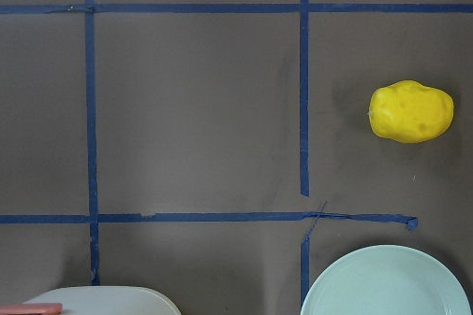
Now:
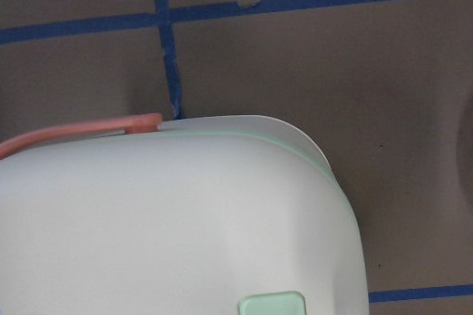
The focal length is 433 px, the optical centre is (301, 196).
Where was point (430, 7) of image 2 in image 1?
[259, 227]
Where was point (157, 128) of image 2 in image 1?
[61, 311]
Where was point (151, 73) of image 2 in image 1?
[81, 250]
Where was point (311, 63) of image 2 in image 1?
[184, 253]
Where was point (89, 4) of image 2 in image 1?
[48, 206]
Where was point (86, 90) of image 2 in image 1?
[37, 257]
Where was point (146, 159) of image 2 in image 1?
out of view
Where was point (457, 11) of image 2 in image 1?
[275, 231]
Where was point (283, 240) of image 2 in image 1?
out of view
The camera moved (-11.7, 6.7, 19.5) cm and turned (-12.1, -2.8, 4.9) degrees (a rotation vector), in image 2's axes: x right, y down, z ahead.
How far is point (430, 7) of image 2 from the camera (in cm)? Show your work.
In image 1: (259, 227)
Lens distortion: small
Without the rotation = (259, 227) rotated by (12.1, 2.8, -4.9) degrees = (279, 138)
Shift in x = 279 - 430 = -151 px
Pixels from centre = 279 - 301 = -22 px
Depth = (focal length × move right - pixels from centre × move ahead) / shift = (433 × (-11.7) - (-22) × 19.5) / (-151) = (-5066.1 - (-429)) / (-151) = -4637.1 / (-151) = 30.7 cm
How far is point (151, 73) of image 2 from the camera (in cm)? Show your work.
In image 1: (81, 250)
Lens distortion: small
Without the rotation = (81, 250) rotated by (12.1, 2.8, -4.9) degrees = (110, 175)
Shift in y = 175 - 73 = 102 px
Pixels from centre = 175 - 196 = -21 px
Depth = (focal length × move down - pixels from centre × move ahead) / shift = (433 × 6.7 - (-21) × 19.5) / 102 = (2901.1 - (-409.5)) / 102 = 3310.6 / 102 = 32.5 cm
